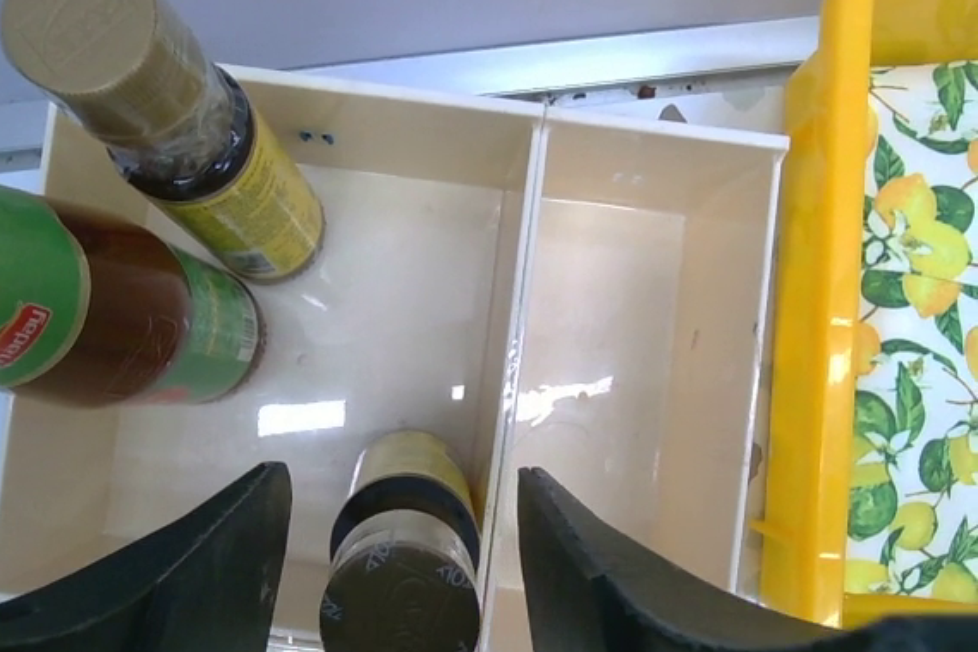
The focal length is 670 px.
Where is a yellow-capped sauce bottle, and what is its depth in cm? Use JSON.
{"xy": [90, 30], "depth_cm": 12.1}
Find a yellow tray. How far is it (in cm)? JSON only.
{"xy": [903, 7], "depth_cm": 22.4}
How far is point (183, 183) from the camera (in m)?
0.165
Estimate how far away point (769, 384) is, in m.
0.273
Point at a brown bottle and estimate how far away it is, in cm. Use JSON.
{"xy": [12, 291], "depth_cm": 12.5}
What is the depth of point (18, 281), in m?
0.126
